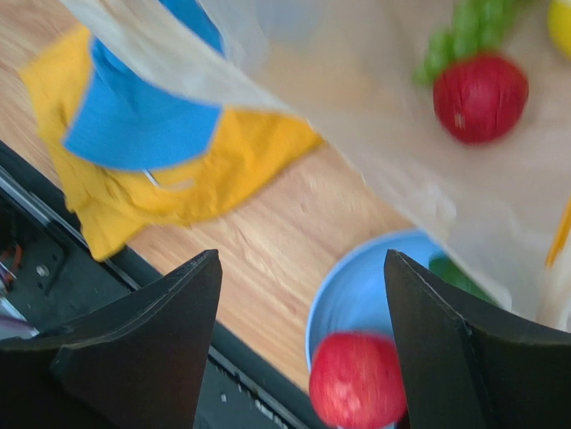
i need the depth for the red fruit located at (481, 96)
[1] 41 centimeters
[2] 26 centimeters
2
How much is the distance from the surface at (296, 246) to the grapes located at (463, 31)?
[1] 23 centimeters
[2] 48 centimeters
1
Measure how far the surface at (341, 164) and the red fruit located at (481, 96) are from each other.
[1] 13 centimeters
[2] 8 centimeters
1
